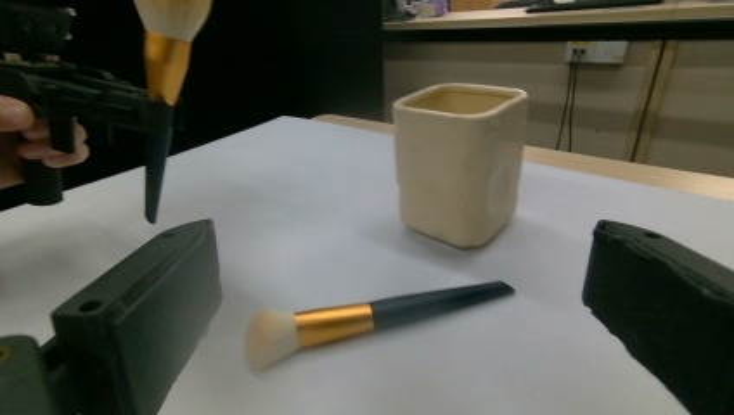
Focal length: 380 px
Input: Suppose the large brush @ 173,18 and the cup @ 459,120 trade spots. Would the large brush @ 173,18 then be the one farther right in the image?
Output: yes
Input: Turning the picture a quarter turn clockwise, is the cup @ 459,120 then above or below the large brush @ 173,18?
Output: below
